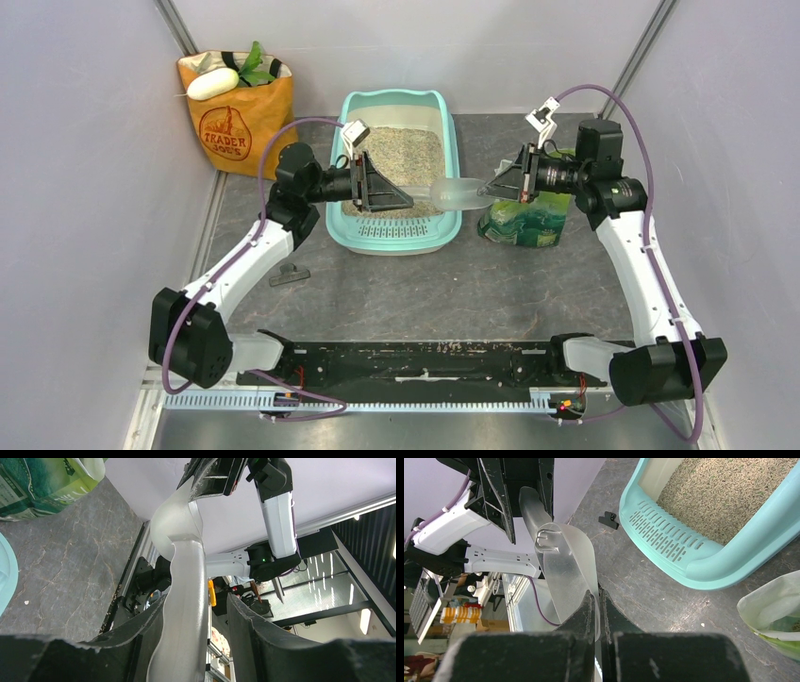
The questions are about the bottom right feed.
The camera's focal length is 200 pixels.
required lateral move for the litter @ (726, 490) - Right
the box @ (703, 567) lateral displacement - 153 mm right
